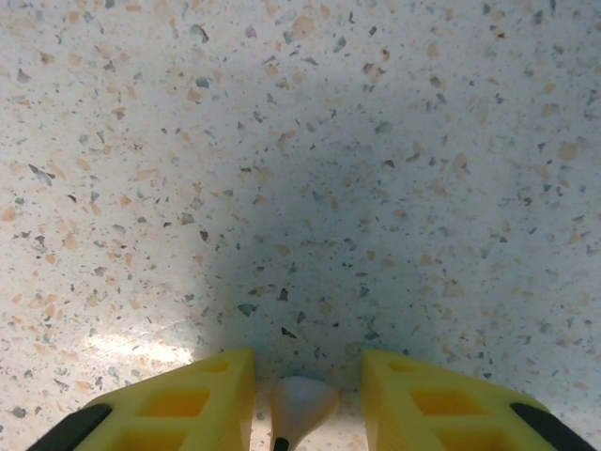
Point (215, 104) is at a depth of 8 cm.
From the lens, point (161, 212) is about 9 cm away.
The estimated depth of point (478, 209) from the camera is 9 cm.
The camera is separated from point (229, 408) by 7 cm.
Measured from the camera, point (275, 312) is 9 cm away.
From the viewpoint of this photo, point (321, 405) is 9 cm away.
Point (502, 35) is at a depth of 8 cm.
